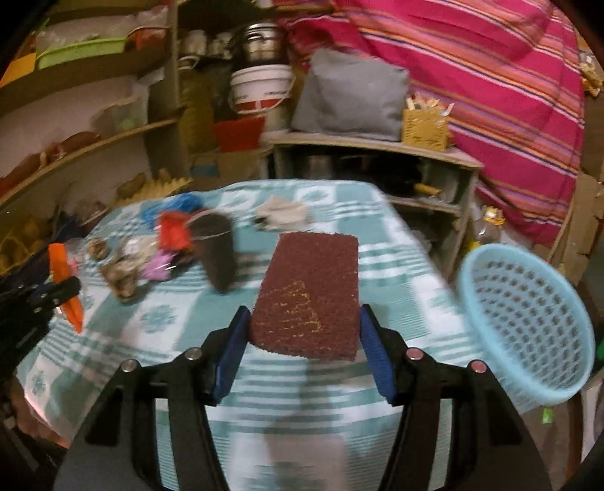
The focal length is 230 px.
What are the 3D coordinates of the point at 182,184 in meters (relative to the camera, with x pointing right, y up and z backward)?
(-0.468, 0.248, -0.793)

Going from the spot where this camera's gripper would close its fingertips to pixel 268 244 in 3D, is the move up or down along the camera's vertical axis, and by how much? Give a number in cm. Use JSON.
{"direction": "up", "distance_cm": 4.2}

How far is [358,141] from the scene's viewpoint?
0.702 metres

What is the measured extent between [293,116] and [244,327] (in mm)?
1033

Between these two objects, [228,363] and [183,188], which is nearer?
[228,363]

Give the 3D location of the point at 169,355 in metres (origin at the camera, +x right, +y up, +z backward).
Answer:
(-0.125, -0.101, -0.175)

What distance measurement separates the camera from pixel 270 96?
0.850m

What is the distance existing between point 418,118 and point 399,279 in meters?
0.644

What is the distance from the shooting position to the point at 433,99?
0.745 metres

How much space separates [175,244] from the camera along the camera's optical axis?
0.276m

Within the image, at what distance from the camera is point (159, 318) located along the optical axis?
0.213 m

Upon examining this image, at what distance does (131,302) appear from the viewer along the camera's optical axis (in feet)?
0.754

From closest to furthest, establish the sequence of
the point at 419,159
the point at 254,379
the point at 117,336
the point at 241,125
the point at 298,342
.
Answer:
1. the point at 298,342
2. the point at 254,379
3. the point at 117,336
4. the point at 241,125
5. the point at 419,159

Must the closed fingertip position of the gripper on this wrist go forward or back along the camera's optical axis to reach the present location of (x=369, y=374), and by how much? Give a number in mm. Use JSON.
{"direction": "forward", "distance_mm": 30}

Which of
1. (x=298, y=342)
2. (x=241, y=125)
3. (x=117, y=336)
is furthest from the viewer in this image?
(x=241, y=125)

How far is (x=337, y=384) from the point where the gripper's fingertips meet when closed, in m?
0.077

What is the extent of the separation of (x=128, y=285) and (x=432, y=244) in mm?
1132

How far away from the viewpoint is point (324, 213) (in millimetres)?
397

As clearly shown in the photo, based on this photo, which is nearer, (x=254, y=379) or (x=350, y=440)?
(x=350, y=440)

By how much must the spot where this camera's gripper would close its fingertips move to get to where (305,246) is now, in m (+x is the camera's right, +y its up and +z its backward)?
(0.001, 0.038, -0.020)

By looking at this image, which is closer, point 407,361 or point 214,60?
point 407,361

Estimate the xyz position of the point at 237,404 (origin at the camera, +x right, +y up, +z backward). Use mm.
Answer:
(-49, -117, -140)

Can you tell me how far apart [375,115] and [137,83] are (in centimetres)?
96.2

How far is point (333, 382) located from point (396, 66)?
0.914 meters

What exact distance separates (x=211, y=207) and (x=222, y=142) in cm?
49.2

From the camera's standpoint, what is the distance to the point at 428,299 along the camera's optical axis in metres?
0.211

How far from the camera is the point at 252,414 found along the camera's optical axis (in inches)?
5.26
